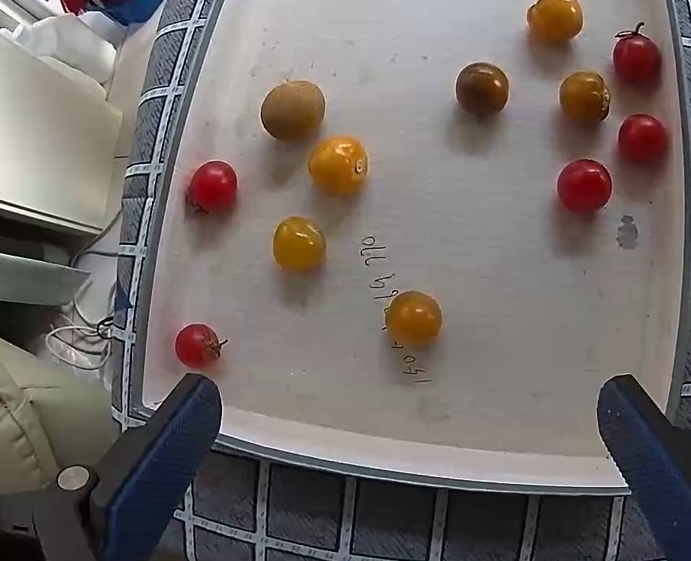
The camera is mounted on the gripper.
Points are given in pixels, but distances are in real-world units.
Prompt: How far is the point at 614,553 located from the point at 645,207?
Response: 6.3 in.

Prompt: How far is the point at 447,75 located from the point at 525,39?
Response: 1.7 in.

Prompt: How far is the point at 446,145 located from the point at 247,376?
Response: 5.3 in.

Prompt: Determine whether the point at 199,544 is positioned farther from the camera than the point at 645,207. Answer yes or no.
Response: Yes.

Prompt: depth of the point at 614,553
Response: 6.4 in.

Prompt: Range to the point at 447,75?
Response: 7.7 in.

